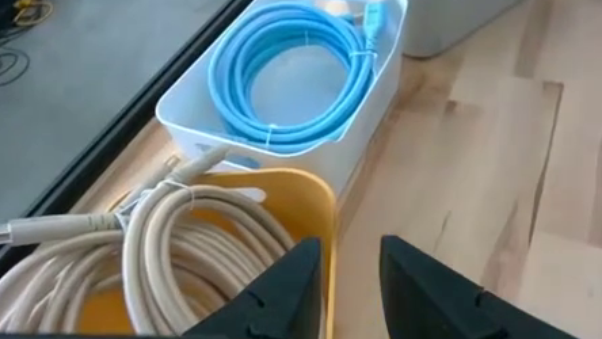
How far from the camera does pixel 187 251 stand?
9.36 inches

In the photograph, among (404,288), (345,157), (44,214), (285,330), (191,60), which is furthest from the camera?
(191,60)

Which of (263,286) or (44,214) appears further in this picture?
(44,214)

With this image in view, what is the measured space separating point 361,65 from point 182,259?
0.670 feet

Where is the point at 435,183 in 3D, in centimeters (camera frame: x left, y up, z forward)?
(-10.3, -1.1, 33.5)

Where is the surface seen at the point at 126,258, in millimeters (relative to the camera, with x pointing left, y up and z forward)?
(75, -38, 190)

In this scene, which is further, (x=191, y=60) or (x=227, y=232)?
(x=191, y=60)

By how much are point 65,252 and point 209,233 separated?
73mm

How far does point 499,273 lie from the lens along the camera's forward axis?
0.921 feet

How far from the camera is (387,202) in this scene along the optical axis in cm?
33.2

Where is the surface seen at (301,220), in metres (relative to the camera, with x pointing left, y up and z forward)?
(-0.001, -0.033, 0.282)

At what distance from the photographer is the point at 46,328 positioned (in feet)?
0.633

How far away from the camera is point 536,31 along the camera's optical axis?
1.386ft

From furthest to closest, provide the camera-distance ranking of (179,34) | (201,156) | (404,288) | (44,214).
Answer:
(179,34) > (44,214) > (201,156) > (404,288)

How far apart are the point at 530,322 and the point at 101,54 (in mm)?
2477

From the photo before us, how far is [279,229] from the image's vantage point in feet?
0.916

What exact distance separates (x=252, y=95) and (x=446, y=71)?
0.620ft

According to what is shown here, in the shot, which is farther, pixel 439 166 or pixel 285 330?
pixel 439 166

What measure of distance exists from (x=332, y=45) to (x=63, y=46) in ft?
7.973

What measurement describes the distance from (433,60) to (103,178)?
13.12 inches

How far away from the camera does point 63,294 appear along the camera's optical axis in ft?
0.669

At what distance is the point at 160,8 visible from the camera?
240.2cm

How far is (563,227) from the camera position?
291 mm
